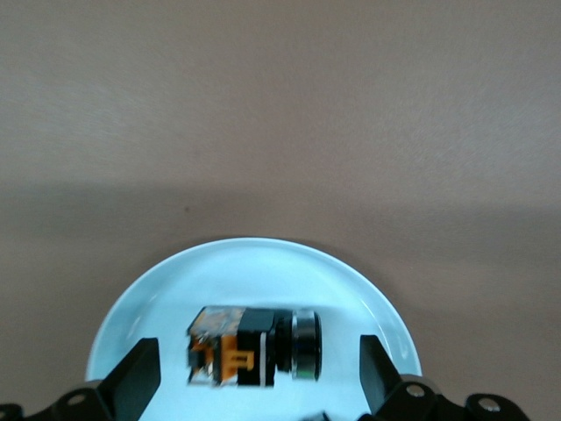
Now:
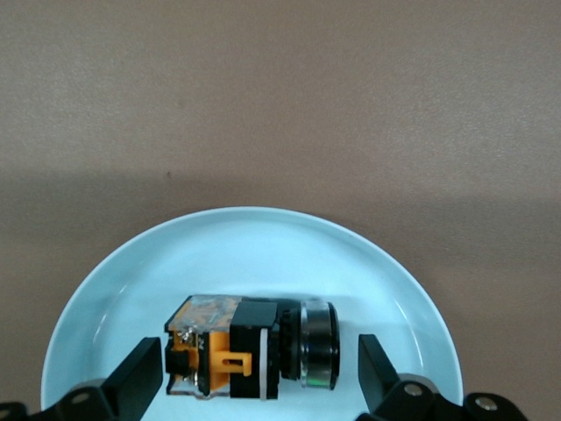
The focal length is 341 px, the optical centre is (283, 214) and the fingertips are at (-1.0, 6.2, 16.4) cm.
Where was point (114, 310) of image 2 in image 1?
[144, 316]
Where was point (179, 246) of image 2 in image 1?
[196, 267]
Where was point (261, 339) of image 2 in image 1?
[261, 340]
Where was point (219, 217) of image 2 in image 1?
[228, 245]
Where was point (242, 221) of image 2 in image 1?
[246, 248]
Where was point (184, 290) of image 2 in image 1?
[200, 302]
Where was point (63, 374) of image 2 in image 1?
[105, 363]
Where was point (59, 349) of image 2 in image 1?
[103, 344]
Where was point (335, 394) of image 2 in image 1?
[318, 383]
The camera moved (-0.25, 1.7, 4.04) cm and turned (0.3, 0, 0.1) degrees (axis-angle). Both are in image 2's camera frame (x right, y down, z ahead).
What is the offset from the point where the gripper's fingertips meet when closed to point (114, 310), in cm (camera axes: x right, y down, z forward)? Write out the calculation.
In image 1: (144, 316)
Lens distortion: small
Corrected for the turn = (144, 316) rotated by (-0.3, 0, -0.1) degrees = (144, 318)
Disparity in x = 144 - 114 = 30 px
Pixels from centre = 144 - 283 = -139 px
Depth = (focal length * move right - pixels from centre * move ahead) / disparity = (341 * (-0.25) - (-139) * 4.04) / 30 = (-85.25 - (-561.56)) / 30 = 476.31 / 30 = 15.9 cm
Right of the camera = (x - centre x) * depth / focal length = (114 - 283) * 15.9 / 341 = -7.9 cm
Down from the camera = (y - centre y) * depth / focal length = (310 - 214) * 15.9 / 341 = 4.5 cm
From the fingertips = (right, down, depth) - fingertips = (-7.9, 4.5, 15.9) - (-1.0, 6.2, 16.4) = (-6.9, -1.7, -0.5) cm
Between the fingers? no
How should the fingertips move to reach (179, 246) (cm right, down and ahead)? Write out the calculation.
In image 1: (196, 267)
Lens distortion: small
Corrected for the turn = (196, 267) rotated by (-0.3, 0, -0.1) degrees = (196, 269)
Disparity in y = 269 - 246 = 23 px
Pixels from centre = 269 - 214 = 55 px
Depth = (focal length * move down - pixels from centre * move ahead) / disparity = (341 * 1.7 - 55 * 4.04) / 23 = (579.7 - 222.2) / 23 = 357.5 / 23 = 15.5 cm
Right of the camera = (x - centre x) * depth / focal length = (179 - 283) * 15.5 / 341 = -4.7 cm
Down from the camera = (y - centre y) * depth / focal length = (246 - 214) * 15.5 / 341 = 1.5 cm
From the fingertips = (right, down, depth) - fingertips = (-4.7, 1.5, 15.5) - (-1.0, 6.2, 16.4) = (-3.7, -4.7, -0.9) cm
Between the fingers? no
